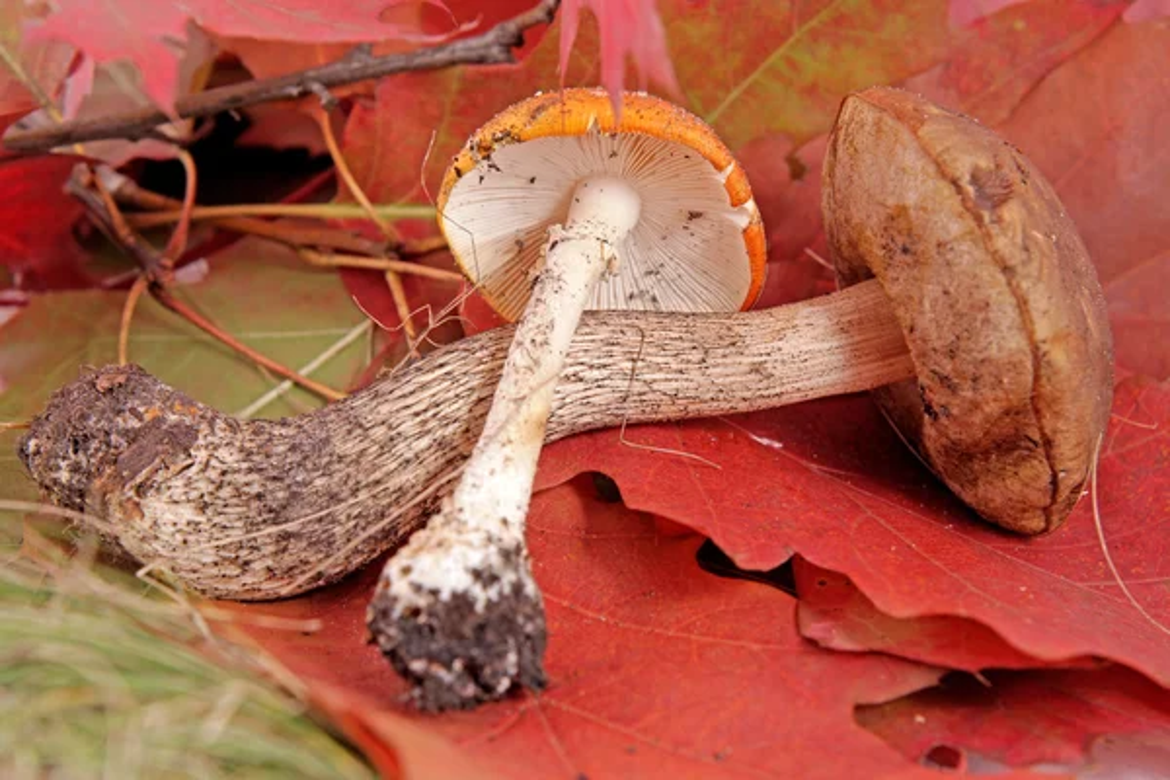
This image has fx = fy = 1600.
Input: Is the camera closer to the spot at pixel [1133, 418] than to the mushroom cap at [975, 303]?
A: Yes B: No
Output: B
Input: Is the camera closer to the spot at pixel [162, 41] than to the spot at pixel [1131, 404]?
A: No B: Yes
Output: B
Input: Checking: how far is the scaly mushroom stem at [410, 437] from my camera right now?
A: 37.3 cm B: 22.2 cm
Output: B
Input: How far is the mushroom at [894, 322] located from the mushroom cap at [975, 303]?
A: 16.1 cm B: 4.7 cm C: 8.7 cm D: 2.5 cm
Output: D
